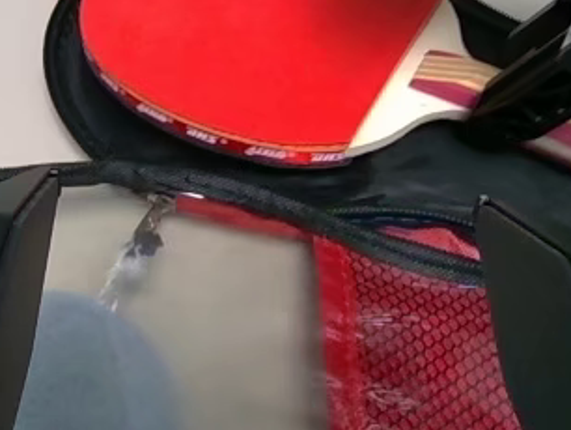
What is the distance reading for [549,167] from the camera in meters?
0.302

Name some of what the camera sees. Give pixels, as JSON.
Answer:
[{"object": "ping-pong paddle", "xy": [256, 36]}]

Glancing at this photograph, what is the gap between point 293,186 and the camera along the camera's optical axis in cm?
28.6

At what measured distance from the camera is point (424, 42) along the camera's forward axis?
0.310 m

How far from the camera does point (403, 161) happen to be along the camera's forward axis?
11.72 inches

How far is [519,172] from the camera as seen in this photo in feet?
0.985

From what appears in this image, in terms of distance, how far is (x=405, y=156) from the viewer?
11.76 inches

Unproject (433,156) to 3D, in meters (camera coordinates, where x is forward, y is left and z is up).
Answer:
(0.300, -0.058, 0.024)

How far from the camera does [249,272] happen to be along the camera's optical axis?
270 millimetres

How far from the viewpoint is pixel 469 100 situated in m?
0.295
